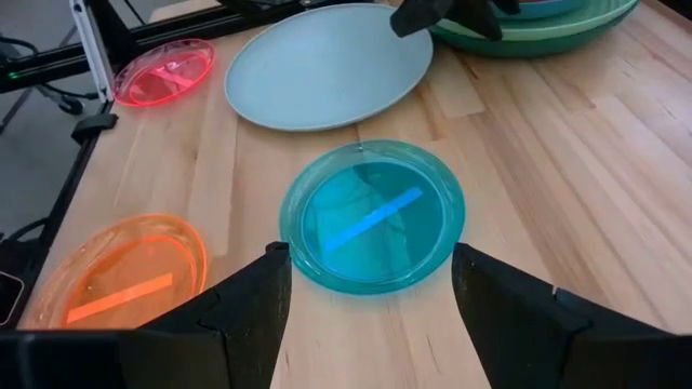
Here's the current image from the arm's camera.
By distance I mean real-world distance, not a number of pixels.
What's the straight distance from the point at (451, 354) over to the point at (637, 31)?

roughly 41.3cm

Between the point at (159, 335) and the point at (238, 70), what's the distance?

roughly 47.1cm

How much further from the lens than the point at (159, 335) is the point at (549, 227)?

roughly 23.1cm

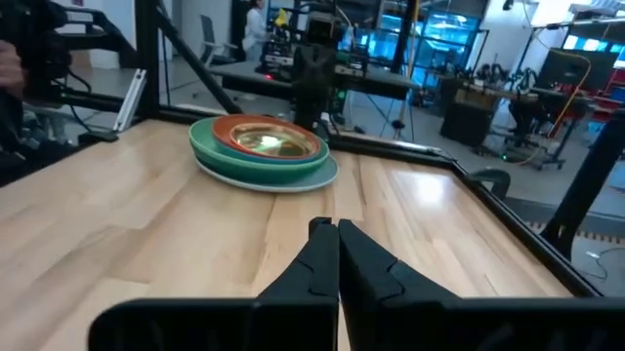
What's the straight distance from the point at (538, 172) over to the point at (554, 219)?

roughly 202.8cm

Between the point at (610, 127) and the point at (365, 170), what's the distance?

roughly 195.9cm

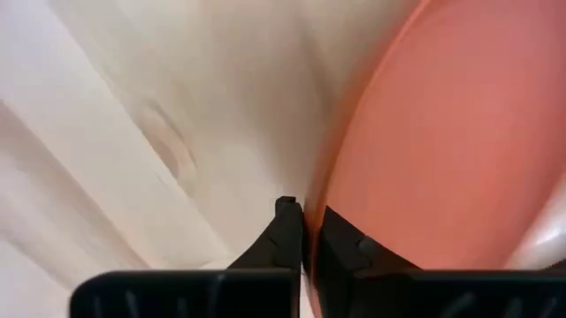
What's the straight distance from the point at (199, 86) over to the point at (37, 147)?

roughly 8.4cm

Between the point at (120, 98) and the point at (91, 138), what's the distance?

roughly 2.6cm

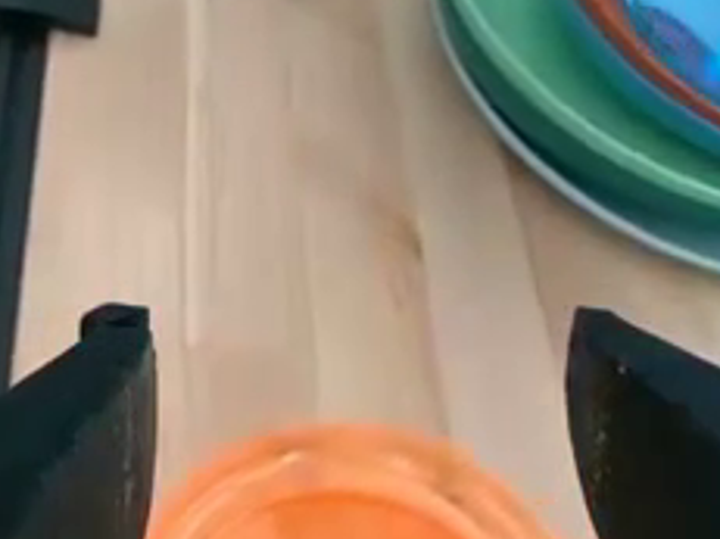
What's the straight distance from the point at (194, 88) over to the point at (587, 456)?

roughly 33.3cm

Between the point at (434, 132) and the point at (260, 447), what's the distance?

roughly 16.7cm

